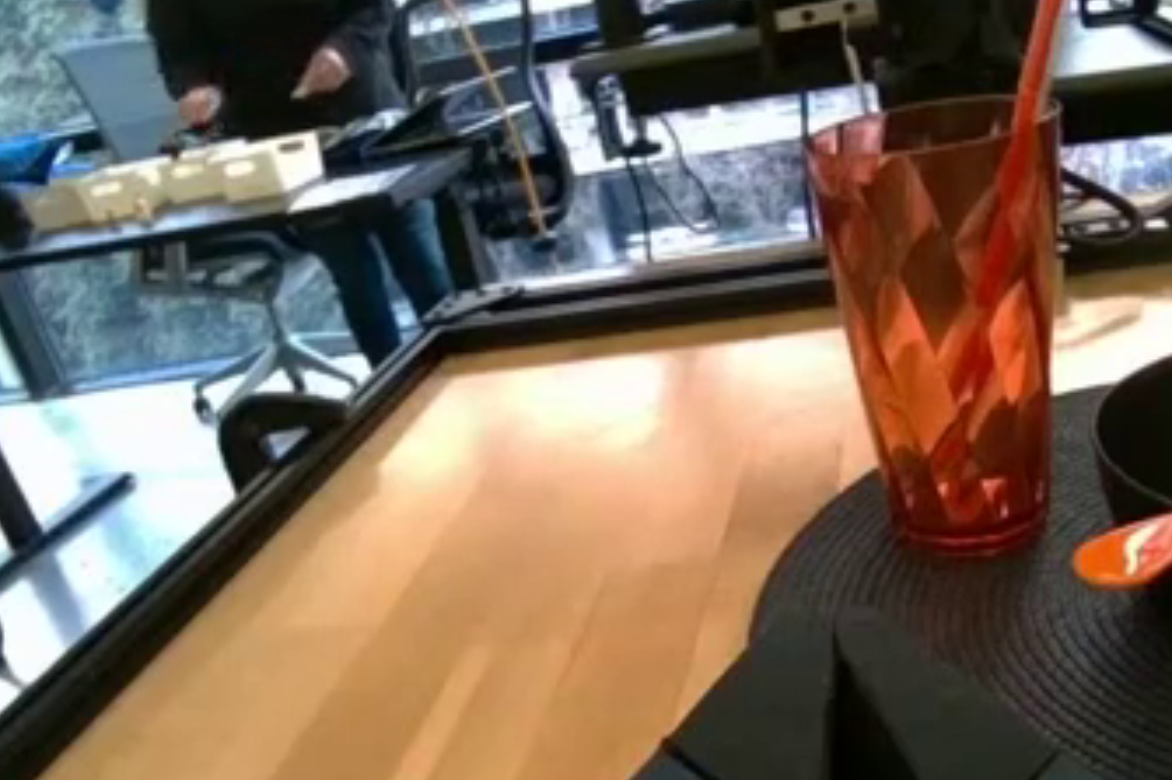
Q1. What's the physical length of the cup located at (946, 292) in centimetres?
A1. 17.8 centimetres

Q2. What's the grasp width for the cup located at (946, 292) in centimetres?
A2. 7.7 centimetres

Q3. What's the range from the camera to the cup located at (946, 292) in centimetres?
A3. 40.6 centimetres

